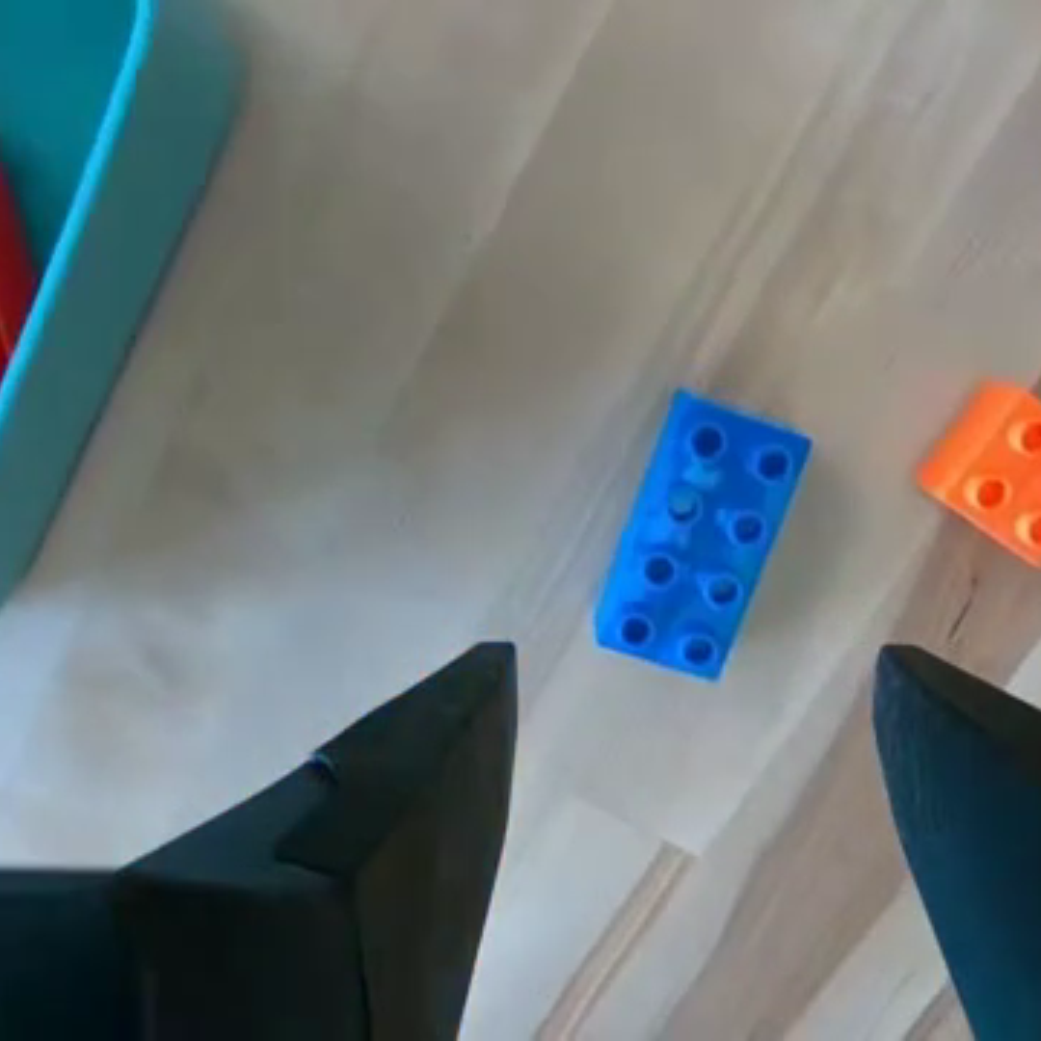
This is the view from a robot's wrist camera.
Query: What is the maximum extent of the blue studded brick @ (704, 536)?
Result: approximately 2.5in
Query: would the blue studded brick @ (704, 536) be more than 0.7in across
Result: yes
